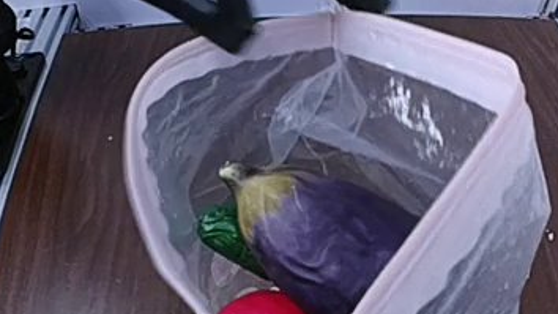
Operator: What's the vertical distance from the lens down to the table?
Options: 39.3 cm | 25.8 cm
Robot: 39.3 cm
